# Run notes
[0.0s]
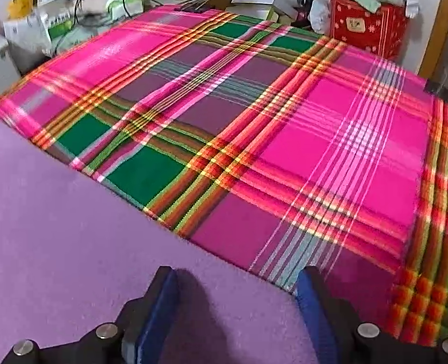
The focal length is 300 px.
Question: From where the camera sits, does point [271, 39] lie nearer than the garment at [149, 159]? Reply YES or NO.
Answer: NO

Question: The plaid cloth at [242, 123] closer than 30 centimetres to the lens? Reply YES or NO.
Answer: YES

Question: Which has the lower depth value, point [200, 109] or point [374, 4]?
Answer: point [200, 109]

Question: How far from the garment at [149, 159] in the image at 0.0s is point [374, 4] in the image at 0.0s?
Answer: 106.5 centimetres

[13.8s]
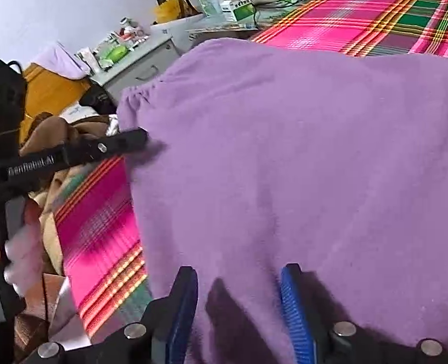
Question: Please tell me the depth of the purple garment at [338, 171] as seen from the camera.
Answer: 16.2 centimetres

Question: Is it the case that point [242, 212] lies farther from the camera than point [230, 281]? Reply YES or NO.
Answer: YES

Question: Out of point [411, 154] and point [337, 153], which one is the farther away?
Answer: point [337, 153]

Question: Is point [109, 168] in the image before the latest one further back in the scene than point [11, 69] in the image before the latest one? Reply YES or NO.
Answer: NO

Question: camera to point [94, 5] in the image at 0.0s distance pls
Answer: 79.2 centimetres

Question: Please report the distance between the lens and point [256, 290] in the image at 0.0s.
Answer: 11.7 centimetres

